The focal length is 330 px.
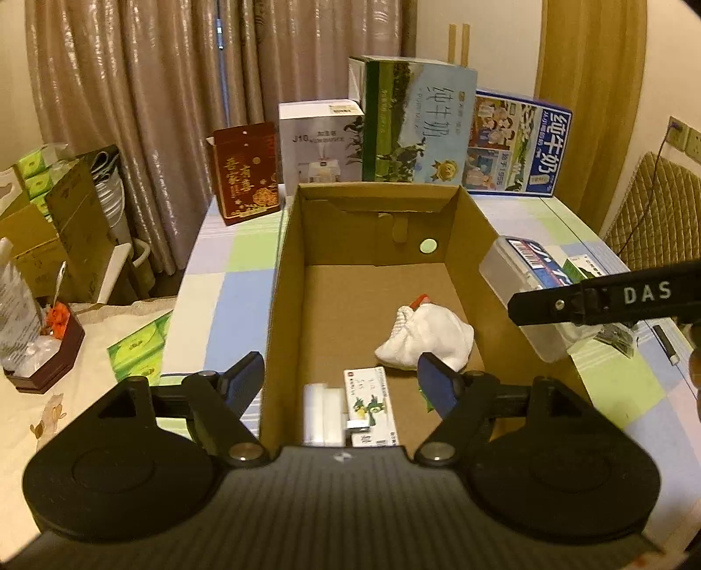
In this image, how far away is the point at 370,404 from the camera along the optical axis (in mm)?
280

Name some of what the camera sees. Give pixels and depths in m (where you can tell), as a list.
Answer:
- white square night light (323, 412): 0.235 m
- chair (656, 211)
- cluttered side table (52, 333)
- small white-and-green packet (372, 405): 0.279 m
- clear dental floss pick box (521, 272)
- open cardboard box (287, 280)

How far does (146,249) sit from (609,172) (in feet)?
6.421

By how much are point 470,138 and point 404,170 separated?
166mm

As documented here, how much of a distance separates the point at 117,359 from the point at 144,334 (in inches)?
3.25

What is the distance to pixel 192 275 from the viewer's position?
455 millimetres

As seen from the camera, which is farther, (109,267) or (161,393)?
(109,267)

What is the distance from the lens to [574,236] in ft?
1.794

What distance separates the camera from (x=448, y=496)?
0.046m

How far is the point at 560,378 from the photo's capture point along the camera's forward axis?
0.196 m

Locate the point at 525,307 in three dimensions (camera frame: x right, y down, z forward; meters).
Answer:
(0.098, 0.016, 0.156)

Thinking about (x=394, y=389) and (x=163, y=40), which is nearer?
(x=394, y=389)

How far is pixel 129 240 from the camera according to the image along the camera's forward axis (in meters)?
1.291

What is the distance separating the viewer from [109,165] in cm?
102.2

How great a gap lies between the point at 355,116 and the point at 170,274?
1.486 metres

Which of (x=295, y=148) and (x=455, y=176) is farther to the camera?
(x=455, y=176)

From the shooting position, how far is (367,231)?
0.433 m

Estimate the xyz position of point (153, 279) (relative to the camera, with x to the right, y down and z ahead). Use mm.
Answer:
(-952, 11, 1456)
